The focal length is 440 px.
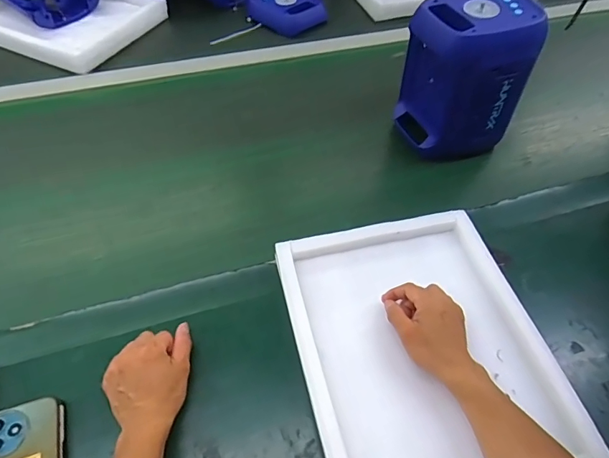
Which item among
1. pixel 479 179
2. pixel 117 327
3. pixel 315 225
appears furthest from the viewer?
pixel 315 225

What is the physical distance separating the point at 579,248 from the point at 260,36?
0.824m

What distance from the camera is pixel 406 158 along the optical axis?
85.0 centimetres

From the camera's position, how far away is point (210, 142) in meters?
0.959

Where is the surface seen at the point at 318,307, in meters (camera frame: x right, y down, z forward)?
(0.018, 0.104, 0.591)

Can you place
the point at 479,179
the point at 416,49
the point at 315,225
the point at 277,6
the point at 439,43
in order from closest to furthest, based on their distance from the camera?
1. the point at 439,43
2. the point at 416,49
3. the point at 479,179
4. the point at 315,225
5. the point at 277,6

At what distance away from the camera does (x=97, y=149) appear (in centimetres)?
90.9

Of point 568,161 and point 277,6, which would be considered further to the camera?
point 277,6

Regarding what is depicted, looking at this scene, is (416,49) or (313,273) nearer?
(313,273)

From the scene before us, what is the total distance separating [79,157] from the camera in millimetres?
901

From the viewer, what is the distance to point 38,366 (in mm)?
542

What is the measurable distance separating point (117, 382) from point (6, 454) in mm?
124

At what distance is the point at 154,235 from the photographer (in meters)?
0.672

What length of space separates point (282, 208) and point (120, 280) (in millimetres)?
426

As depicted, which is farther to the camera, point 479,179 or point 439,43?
point 479,179

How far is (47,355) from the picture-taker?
54.9 centimetres

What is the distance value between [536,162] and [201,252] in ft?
1.973

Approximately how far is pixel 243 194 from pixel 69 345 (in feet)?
1.629

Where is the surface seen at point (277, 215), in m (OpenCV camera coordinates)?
(-0.060, -0.030, 0.982)

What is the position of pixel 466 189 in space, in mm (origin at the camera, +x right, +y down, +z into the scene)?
(304, -75, 817)

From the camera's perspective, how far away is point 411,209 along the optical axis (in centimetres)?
87.4

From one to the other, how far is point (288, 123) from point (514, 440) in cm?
70.2

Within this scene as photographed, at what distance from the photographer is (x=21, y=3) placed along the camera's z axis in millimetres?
976
